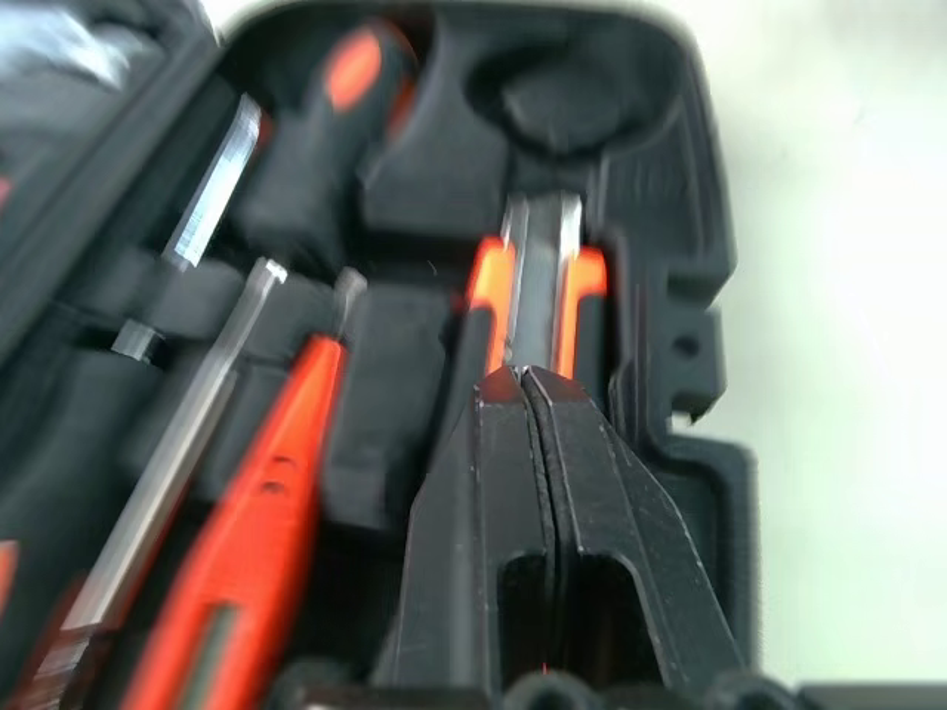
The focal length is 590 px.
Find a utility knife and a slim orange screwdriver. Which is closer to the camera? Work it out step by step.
Utility knife: at (537, 281), depth ~ 12.5 cm
Slim orange screwdriver: at (244, 519), depth ~ 9.3 cm
Compare the depths: 9.3 < 12.5
Closer to the camera: slim orange screwdriver
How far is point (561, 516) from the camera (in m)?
0.060
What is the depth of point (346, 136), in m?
0.148
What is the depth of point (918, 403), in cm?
12.4
